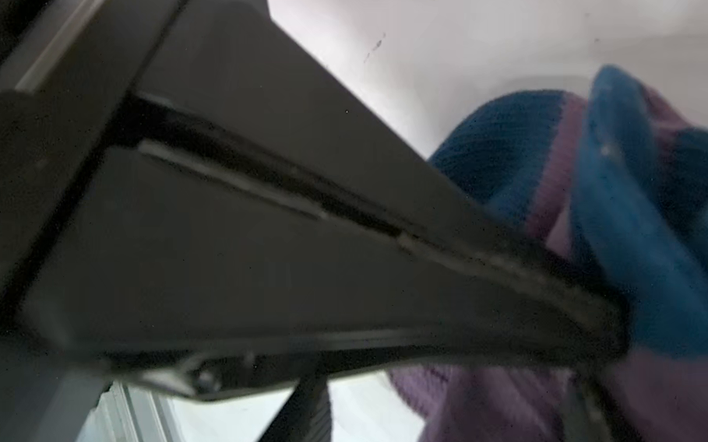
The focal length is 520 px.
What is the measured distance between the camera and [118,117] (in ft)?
0.22

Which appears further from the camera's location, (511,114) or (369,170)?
(511,114)

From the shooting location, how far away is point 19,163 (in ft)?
0.21

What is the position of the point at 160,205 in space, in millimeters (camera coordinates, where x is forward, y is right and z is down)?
(66, -22, -2)

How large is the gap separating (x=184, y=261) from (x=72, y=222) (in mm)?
12

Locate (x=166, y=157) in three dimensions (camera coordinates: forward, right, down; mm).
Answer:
(69, -22, -8)

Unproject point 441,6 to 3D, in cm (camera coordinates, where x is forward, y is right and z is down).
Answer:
(14.1, 2.5, -5.8)

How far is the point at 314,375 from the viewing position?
10.1 cm

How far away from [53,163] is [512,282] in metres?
0.06

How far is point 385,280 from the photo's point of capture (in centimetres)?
7.1

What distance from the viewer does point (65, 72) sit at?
69mm

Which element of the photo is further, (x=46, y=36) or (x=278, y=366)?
(x=278, y=366)

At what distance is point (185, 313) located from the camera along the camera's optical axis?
0.213 ft

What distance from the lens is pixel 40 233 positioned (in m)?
0.06

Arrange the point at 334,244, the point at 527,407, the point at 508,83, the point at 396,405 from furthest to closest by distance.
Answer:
1. the point at 396,405
2. the point at 508,83
3. the point at 527,407
4. the point at 334,244

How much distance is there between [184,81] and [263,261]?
0.077ft

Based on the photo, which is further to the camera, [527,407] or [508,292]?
[527,407]

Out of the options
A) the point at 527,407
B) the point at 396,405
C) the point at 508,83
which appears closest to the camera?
the point at 527,407

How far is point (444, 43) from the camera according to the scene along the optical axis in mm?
142

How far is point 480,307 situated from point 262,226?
0.03 meters

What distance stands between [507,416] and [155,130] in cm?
7.6

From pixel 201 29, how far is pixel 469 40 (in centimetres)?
8.4

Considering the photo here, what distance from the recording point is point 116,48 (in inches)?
2.75
